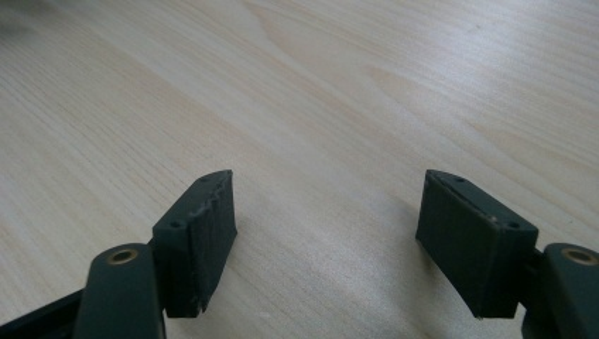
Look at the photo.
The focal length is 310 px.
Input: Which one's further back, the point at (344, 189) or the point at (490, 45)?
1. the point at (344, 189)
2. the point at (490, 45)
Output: 2
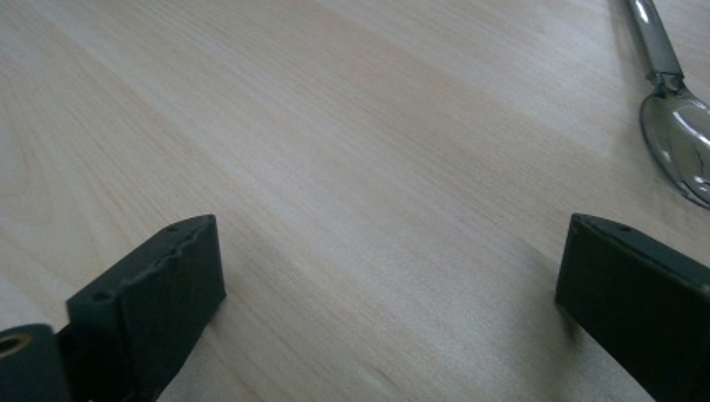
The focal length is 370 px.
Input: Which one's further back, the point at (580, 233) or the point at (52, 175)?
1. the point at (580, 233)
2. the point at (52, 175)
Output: 2
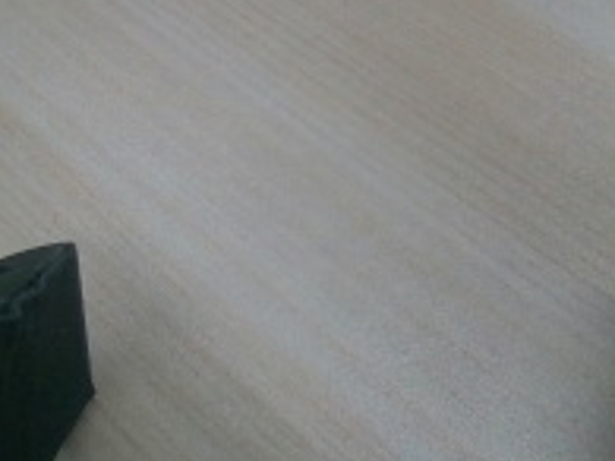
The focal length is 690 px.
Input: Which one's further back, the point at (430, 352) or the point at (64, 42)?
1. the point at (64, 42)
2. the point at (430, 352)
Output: 1
